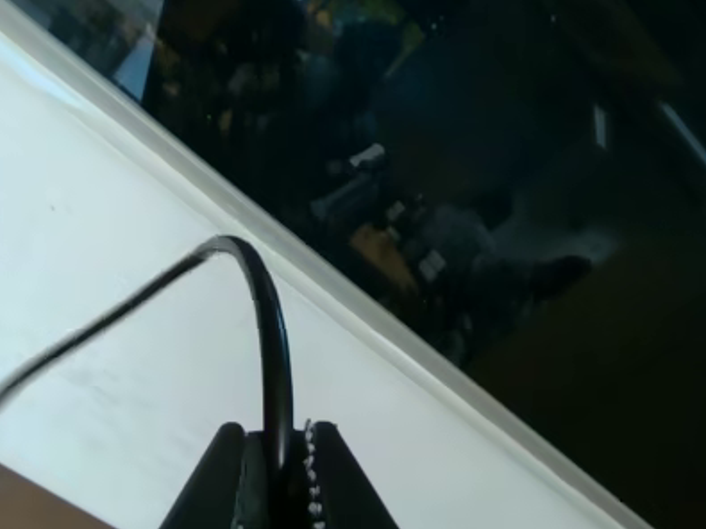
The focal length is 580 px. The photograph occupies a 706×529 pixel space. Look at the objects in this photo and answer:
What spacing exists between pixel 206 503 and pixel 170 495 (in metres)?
0.621

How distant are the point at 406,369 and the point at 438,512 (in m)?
0.202

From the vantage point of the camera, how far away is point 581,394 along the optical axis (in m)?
0.995

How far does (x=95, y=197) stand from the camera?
1.559 ft

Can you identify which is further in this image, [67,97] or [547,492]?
[547,492]

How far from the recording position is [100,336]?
52.6cm

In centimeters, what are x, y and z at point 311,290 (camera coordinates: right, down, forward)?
(-4.0, 2.4, 54.6)

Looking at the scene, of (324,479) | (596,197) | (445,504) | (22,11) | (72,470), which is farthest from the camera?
(596,197)

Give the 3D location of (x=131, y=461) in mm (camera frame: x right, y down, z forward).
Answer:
(-233, 208, 589)

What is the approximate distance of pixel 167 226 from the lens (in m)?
0.497

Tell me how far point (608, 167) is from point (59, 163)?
2.593ft

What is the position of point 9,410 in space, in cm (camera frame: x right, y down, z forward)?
(-34.1, 14.6, 54.0)

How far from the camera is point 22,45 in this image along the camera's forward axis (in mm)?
422

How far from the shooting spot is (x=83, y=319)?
51.5 centimetres

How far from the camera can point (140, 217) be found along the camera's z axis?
0.489 m

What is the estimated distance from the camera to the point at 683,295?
3.255 feet

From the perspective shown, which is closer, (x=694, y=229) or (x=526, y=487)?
(x=526, y=487)

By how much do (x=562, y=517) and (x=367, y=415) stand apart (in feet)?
0.952

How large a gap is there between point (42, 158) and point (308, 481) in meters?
0.468

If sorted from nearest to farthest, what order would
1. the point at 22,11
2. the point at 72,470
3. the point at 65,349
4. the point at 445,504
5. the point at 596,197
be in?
the point at 22,11 → the point at 65,349 → the point at 72,470 → the point at 445,504 → the point at 596,197

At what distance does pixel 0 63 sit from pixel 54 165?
0.289ft

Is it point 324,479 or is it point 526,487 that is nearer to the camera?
point 324,479

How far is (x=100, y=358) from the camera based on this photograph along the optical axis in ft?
1.753
